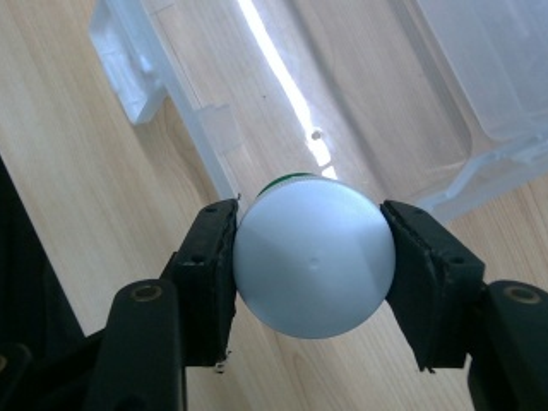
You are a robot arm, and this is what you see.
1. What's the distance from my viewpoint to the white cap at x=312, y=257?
86 mm
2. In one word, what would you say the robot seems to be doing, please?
Grasping
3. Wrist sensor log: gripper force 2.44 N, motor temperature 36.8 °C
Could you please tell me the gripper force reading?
The gripper force reading is 2.44 N.
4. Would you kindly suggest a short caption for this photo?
Gripper holding a round, pale-topped object
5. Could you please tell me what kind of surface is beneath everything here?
It is a light surface with a wood-grain look.
